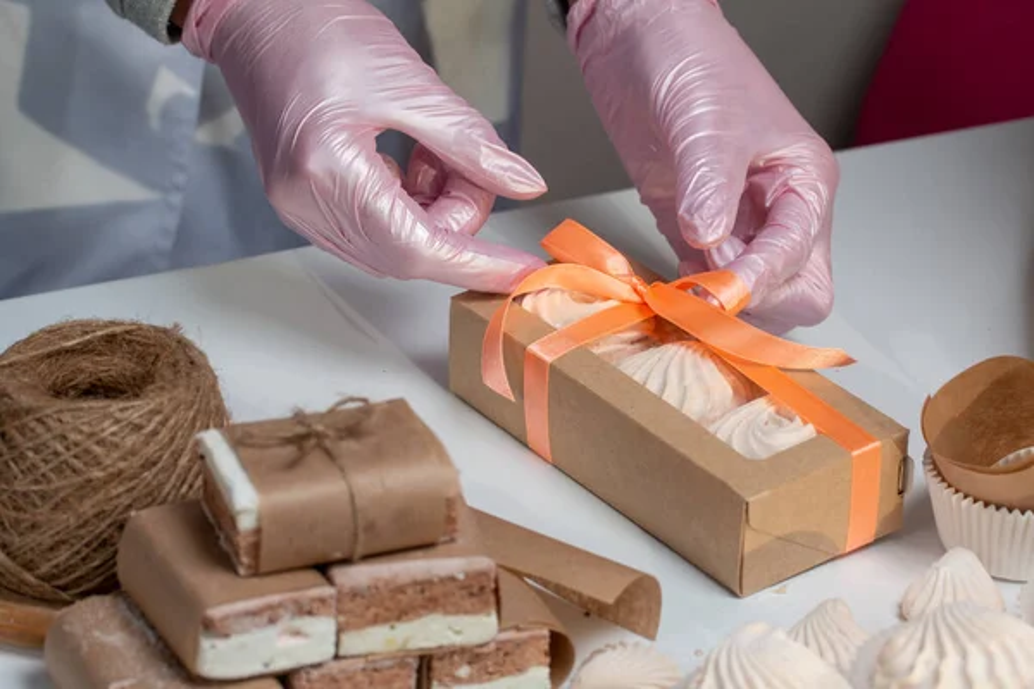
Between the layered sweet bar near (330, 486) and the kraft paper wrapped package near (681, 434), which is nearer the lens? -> The layered sweet bar.
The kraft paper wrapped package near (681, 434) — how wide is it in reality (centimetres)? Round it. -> 10 centimetres.
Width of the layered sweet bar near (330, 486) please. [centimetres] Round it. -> 5 centimetres.
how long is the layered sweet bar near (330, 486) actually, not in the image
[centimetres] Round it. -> 8 centimetres.
